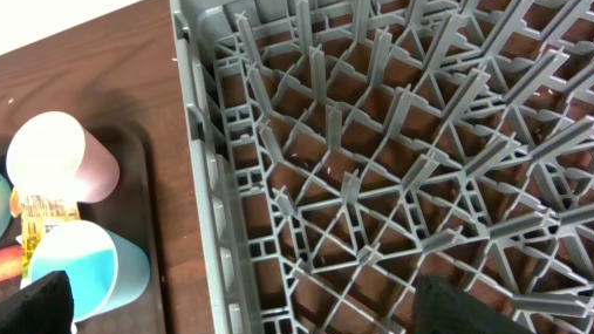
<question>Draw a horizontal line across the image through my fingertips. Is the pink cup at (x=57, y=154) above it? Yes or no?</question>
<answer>Yes.</answer>
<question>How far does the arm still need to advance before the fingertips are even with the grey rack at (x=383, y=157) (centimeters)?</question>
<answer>24.5 centimeters.</answer>
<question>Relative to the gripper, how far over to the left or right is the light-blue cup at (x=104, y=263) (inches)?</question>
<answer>Left by 5.4 inches.</answer>
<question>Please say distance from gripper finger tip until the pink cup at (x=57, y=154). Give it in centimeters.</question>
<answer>33.4 centimeters.</answer>
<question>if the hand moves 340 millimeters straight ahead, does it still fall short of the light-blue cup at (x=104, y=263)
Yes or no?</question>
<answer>No.</answer>
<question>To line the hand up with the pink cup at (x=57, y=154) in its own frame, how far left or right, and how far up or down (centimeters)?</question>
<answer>Left by 18.7 centimeters; down by 7.2 centimeters.</answer>
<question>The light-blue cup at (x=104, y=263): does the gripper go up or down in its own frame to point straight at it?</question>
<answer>Down.</answer>
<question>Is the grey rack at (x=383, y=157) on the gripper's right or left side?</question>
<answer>Right.</answer>
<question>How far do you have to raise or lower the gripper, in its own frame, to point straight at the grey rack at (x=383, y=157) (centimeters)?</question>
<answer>Down by 6.5 centimeters.</answer>
